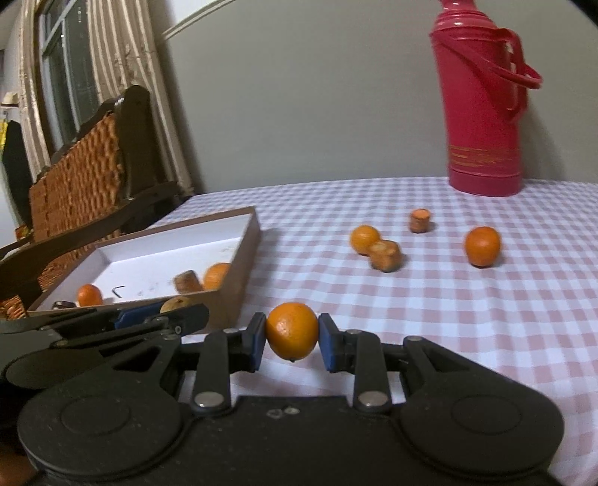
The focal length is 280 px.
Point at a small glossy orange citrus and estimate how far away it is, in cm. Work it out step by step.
Pixel: (291, 326)
Endpoints: (291, 302), (291, 360)
Size in pixels = 360 - 302 = 58 px
True size: about 2.9 cm
Depth = focal length * true size / size in pixels = 280 * 2.9 / 58 = 14.0 cm
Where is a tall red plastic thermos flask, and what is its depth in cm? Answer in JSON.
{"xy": [486, 78], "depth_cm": 27.9}
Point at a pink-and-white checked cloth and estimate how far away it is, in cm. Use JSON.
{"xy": [524, 317], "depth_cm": 16.1}
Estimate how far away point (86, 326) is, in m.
0.14
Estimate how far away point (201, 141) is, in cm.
74.7
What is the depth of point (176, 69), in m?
0.65
